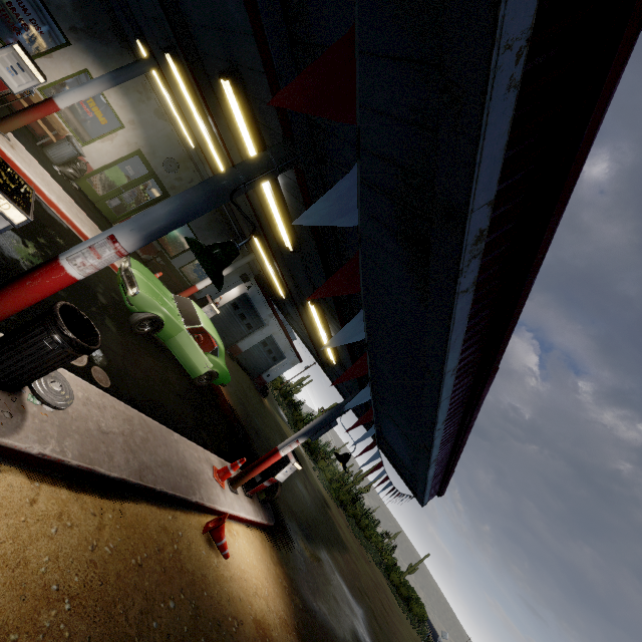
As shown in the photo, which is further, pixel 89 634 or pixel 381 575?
pixel 381 575

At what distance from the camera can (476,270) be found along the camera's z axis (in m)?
2.11

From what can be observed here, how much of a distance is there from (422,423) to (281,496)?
10053mm

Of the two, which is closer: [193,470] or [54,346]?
[54,346]

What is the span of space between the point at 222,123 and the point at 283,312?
10.1 meters

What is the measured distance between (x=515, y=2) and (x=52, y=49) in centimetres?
1369

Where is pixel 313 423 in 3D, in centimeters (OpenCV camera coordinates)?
(-19, 258, 805)

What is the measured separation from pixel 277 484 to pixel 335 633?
436 centimetres

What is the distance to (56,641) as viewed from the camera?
2.61 metres

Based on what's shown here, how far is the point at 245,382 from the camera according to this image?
21766 mm

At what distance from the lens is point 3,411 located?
3219 millimetres

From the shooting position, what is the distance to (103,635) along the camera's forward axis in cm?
298

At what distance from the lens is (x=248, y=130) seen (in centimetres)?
479

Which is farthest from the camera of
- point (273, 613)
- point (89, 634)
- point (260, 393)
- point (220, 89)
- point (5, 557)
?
point (260, 393)

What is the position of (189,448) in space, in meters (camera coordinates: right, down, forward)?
(-2.77, 2.68, 6.74)

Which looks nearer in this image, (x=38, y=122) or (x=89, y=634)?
(x=89, y=634)

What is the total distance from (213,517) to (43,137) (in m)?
12.5

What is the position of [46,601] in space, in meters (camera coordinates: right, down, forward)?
(-2.35, 2.40, 2.75)

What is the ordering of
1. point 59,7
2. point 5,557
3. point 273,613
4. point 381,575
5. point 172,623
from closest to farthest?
1. point 5,557
2. point 172,623
3. point 273,613
4. point 59,7
5. point 381,575

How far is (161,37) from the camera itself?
697 centimetres

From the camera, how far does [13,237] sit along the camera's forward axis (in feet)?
18.6

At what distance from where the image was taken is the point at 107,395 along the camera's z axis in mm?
5102

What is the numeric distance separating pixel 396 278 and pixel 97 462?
4.29 meters
